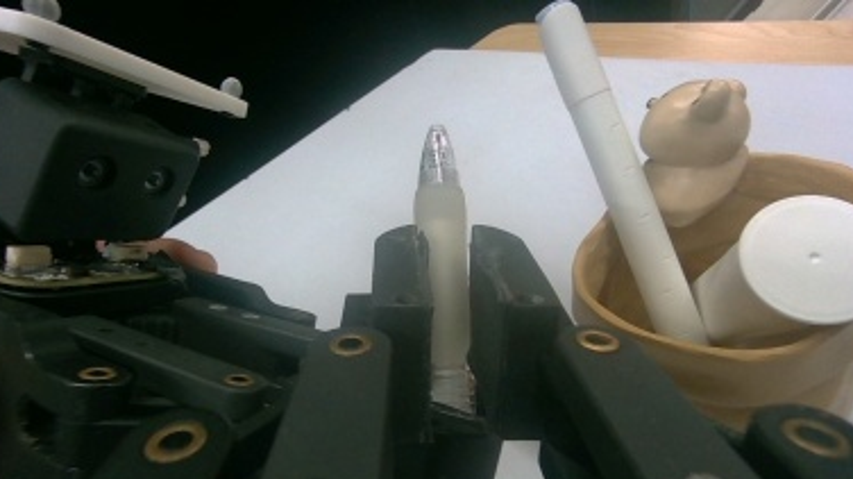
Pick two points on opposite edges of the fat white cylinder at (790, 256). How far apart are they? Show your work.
Physical size: about 2.6 cm
Edges: (781, 200), (803, 328)
Size in the image = sqrt((803 - 781)^2 + (328 - 200)^2) = 130 px
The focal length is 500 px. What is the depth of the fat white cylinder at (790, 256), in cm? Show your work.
Depth = focal length * physical size / size in the image = 500 * 2.6 / 130 = 10.0 cm
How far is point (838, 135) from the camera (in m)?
0.241
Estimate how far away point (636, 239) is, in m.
0.137
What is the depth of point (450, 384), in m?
0.090
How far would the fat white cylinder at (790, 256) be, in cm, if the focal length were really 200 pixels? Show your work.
Depth = focal length * physical size / size in the image = 200 * 2.6 / 130 = 4.0 cm
